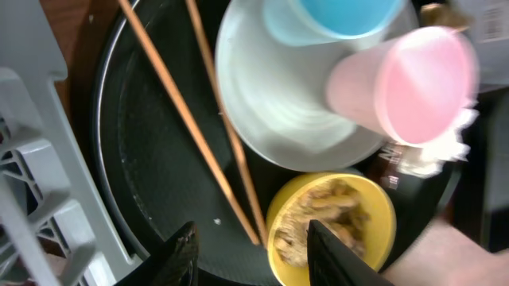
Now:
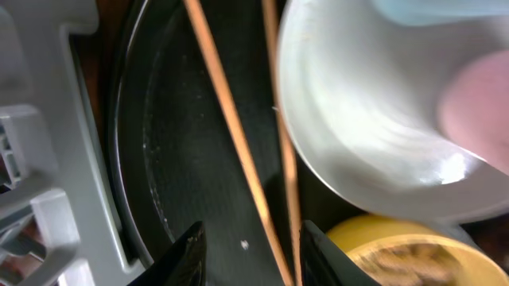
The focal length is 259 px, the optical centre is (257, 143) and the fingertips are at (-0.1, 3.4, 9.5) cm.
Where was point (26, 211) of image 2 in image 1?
[52, 222]
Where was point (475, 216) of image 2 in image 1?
[360, 158]
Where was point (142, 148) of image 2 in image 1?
[121, 163]
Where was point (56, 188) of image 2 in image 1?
[71, 200]
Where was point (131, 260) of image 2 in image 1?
[130, 254]
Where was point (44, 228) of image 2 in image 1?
[65, 234]
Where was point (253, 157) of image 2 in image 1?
[211, 152]
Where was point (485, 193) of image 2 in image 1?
[362, 143]
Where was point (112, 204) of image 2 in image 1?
[107, 211]
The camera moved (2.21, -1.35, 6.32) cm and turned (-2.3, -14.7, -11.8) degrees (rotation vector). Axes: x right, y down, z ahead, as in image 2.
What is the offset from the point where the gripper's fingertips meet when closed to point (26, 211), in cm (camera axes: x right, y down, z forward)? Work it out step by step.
In image 1: (52, 222)
Lens distortion: small
Without the rotation = (52, 222) rotated by (2.3, 14.7, 11.8) degrees = (136, 170)
Parallax in x = 136 - 26 = 110 px
Pixels from centre = 136 - 257 = -121 px
Depth = (focal length * move right - pixels from centre * move ahead) / parallax = (259 * 2.21 - (-121) * 6.32) / 110 = (572.39 - (-764.72)) / 110 = 1337.11 / 110 = 12.2 cm
Right of the camera: about -11.0 cm
Down from the camera: about 3.3 cm
Offset = (right, down, depth) - fingertips = (-11.0, 3.3, 12.2) - (-0.1, 3.4, 9.5) = (-10.9, -0.1, 2.7) cm
Between the fingers? no
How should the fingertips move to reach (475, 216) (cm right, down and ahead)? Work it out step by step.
In image 1: (360, 158)
Lens distortion: small
Without the rotation = (360, 158) rotated by (2.3, 14.7, 11.8) degrees = (441, 180)
Parallax in y = 180 - 216 = -36 px
Pixels from centre = 180 - 143 = 37 px
Depth = (focal length * move down - pixels from centre * move ahead) / parallax = (259 * (-1.35) - 37 * 6.32) / (-36) = (-349.65 - 233.84) / (-36) = -583.49 / (-36) = 16.2 cm
Right of the camera: about 13.8 cm
Down from the camera: about 4.7 cm
Offset = (right, down, depth) - fingertips = (13.8, 4.7, 16.2) - (-0.1, 3.4, 9.5) = (13.9, 1.3, 6.7) cm
Between the fingers? no
